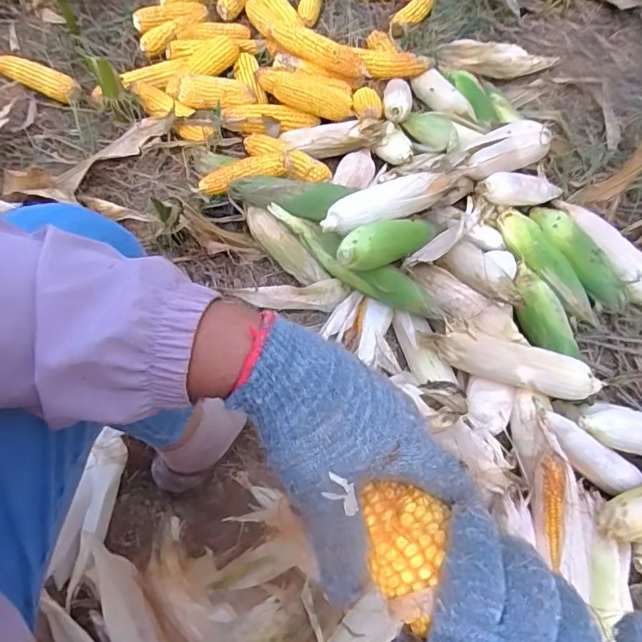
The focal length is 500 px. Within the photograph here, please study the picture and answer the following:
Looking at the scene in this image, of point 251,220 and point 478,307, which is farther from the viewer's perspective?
point 251,220

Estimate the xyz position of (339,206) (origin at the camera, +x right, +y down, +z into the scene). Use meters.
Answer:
(0.030, -0.186, 0.821)

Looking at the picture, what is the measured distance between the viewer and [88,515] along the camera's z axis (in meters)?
0.67

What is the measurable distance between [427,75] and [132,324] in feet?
3.80

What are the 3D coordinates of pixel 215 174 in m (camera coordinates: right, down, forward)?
(-0.196, -0.272, 0.938)

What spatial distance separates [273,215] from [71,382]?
67.0 centimetres

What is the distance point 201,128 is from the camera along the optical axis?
1.00 metres

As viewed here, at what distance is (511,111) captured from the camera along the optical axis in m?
1.20

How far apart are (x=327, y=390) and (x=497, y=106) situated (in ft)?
3.80

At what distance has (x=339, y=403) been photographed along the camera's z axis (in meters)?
0.25

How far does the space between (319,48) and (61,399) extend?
1.11 meters

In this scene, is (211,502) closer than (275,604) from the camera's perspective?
No

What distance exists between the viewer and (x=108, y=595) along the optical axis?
592 millimetres

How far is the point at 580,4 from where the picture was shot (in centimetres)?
155.2

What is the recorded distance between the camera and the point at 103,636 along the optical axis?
577 mm

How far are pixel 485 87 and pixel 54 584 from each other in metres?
1.32

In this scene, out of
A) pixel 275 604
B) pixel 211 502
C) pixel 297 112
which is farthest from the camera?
pixel 297 112

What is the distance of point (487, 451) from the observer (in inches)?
28.97

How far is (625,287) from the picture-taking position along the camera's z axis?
925 mm

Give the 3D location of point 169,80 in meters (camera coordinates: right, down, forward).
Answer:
(-0.313, -0.498, 1.047)

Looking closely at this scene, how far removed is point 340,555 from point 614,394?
78.9 cm

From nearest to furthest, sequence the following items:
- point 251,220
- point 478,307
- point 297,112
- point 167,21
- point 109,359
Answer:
point 109,359, point 478,307, point 251,220, point 297,112, point 167,21

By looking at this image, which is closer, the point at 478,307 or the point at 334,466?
the point at 334,466
